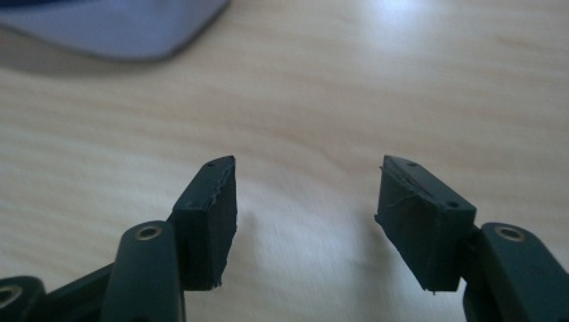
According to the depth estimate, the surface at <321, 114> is 14.5 centimeters from the camera.
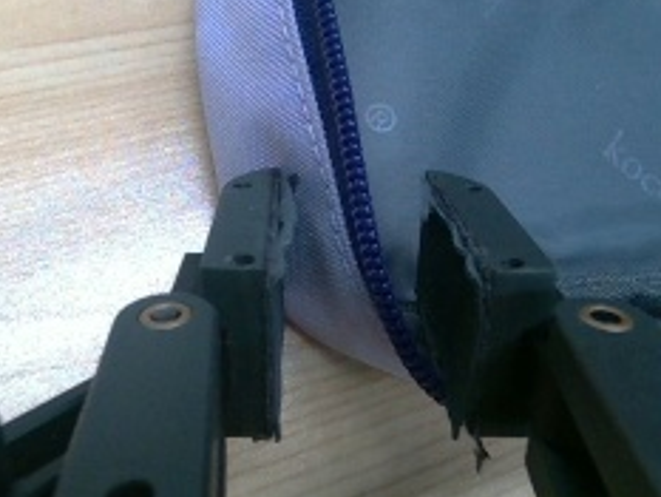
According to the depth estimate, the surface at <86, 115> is 11.8 centimeters from the camera.
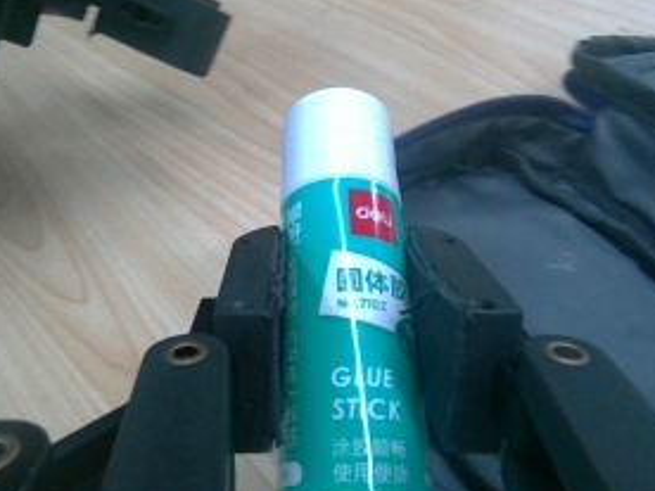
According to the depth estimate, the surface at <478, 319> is 6.8 centimeters from the camera.
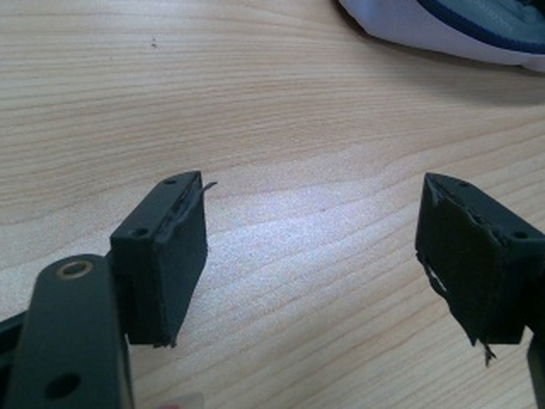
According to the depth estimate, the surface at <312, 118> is 17.3 centimeters from the camera.
